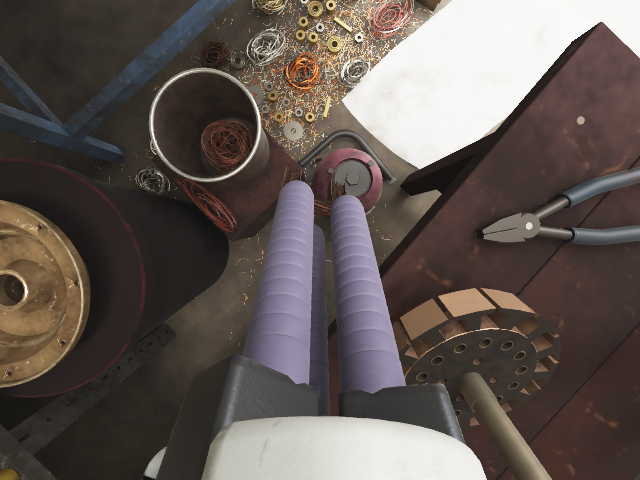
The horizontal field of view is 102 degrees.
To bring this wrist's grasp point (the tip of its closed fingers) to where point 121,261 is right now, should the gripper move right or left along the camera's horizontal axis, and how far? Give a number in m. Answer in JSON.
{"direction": "left", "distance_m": 0.225}

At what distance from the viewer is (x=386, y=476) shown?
0.03 m

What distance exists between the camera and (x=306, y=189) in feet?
0.39

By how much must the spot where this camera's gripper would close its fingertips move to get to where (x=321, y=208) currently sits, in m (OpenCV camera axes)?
(0.002, 0.001, -0.009)

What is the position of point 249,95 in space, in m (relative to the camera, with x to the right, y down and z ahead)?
(-0.092, -0.189, 0.342)

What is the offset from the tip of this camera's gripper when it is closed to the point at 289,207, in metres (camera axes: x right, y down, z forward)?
(-0.011, 0.004, -0.035)

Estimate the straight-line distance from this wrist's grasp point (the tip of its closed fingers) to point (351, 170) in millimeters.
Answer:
393

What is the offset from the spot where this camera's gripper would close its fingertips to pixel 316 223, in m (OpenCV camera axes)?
(-0.008, -0.024, 0.516)

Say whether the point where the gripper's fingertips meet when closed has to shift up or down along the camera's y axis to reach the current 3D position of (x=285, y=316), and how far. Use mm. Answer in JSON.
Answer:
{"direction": "down", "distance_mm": 36}

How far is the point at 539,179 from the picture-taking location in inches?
9.35

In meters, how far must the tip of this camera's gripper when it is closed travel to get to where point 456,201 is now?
0.16

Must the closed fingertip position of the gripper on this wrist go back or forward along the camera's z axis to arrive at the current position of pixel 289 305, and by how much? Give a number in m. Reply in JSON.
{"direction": "back", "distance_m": 0.071}

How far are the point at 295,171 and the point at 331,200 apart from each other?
0.094ft

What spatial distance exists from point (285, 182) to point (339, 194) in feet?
0.10

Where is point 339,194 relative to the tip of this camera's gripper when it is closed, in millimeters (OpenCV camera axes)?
(12, -8, 3)

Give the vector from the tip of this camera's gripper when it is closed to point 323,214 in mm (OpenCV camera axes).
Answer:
(3, 4, -7)

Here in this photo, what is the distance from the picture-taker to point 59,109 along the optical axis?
625 millimetres

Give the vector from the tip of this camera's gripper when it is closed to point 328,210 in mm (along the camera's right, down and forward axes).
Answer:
(5, 2, -8)

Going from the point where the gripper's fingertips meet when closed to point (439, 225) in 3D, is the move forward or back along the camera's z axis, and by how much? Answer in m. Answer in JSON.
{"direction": "forward", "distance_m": 0.099}

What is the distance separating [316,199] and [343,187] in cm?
2.8
